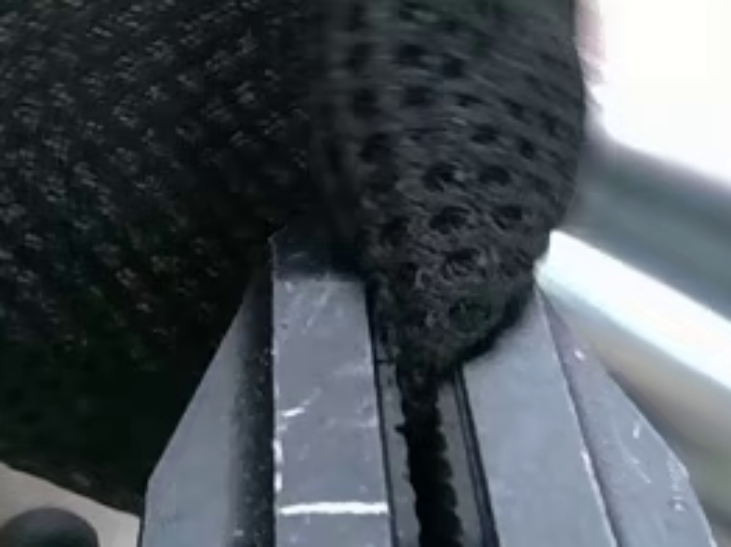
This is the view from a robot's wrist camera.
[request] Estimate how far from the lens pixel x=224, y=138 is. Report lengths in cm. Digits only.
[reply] 9.3
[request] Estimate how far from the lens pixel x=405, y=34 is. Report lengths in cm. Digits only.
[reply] 7.7
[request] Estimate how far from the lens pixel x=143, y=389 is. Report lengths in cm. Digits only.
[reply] 9.3
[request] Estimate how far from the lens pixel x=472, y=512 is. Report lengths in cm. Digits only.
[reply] 6.4
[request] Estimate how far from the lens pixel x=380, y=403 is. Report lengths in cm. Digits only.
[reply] 6.7
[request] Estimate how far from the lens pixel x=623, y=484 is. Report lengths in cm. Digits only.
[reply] 6.6
